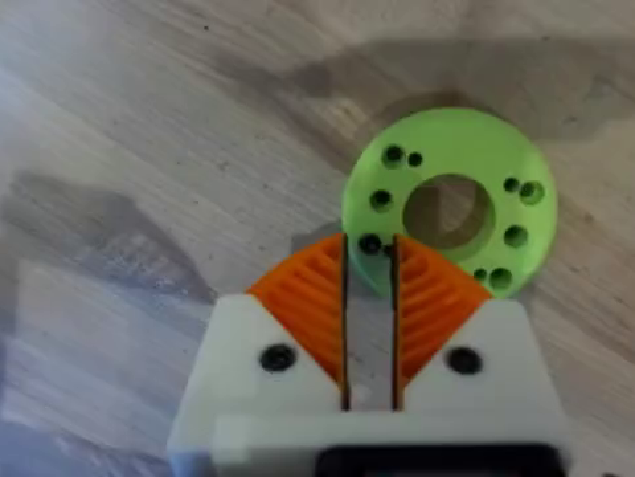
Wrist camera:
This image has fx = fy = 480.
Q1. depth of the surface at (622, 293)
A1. 21.3 cm

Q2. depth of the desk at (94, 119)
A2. 22.6 cm

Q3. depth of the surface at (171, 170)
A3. 22.7 cm

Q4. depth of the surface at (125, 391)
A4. 26.5 cm

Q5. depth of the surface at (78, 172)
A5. 23.4 cm

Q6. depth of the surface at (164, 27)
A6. 20.9 cm

